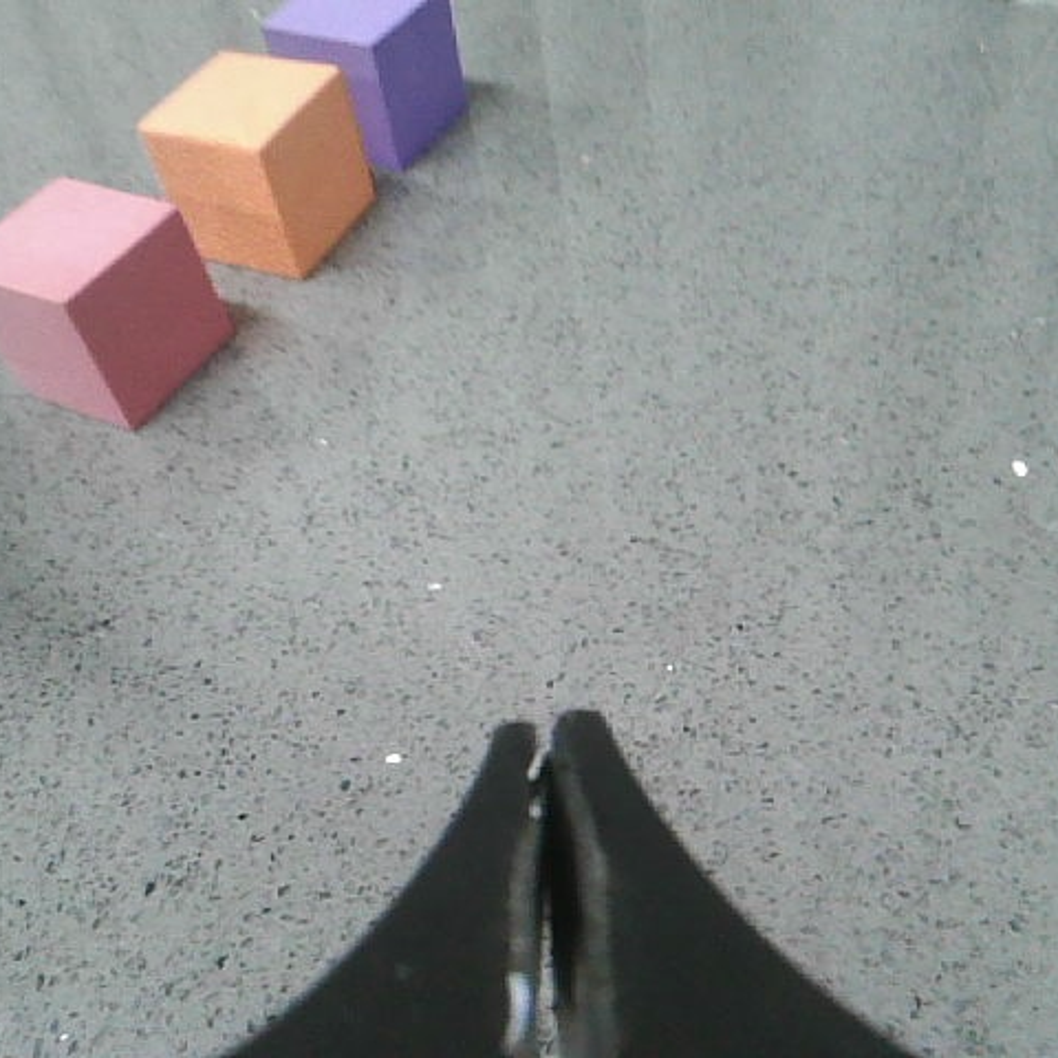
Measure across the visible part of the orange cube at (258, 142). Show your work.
Actual size ≈ 9.4 cm
Edge pixels: (216, 57), (318, 262)
Apparent size = √((318 - 216)² + (262 - 57)²) = 229 px
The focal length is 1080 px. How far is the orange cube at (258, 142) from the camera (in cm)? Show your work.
Distance from the camera = focal length × actual size / apparent size = 1080 × 9.4 / 229 = 44.3 cm
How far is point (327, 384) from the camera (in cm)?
40.9
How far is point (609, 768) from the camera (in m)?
0.100
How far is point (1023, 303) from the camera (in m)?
0.396
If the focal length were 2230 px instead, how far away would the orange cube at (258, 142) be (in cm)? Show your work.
Distance from the camera = focal length × actual size / apparent size = 2230 × 9.4 / 229 = 91.5 cm
